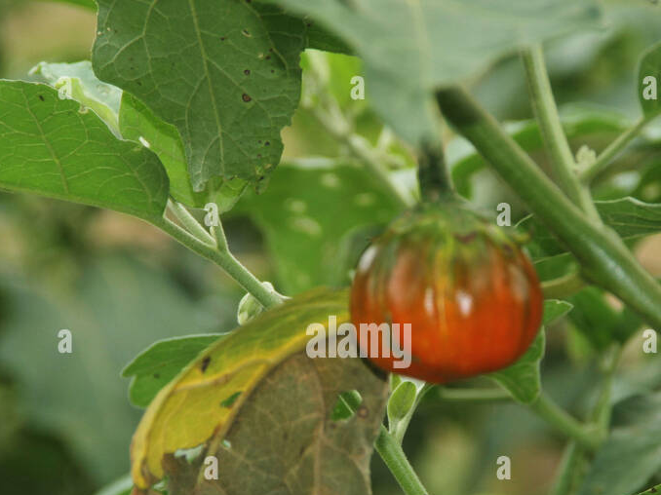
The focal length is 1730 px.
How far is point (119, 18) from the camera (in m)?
0.52
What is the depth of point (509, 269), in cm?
44.1
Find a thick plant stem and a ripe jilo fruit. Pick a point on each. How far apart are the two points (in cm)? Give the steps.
Thick plant stem: pixel (658, 304), depth ≈ 44.9 cm
Ripe jilo fruit: pixel (448, 293), depth ≈ 43.4 cm
Offset in the image plane ≈ 5.5 cm
Depth offset = 44.9 - 43.4 = 1.5 cm
Straight-line distance = sqrt(offset in the image plane^2 + depth offset^2) = sqrt(5.5^2 + 1.5^2) = 5.7 cm
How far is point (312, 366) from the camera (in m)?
0.49
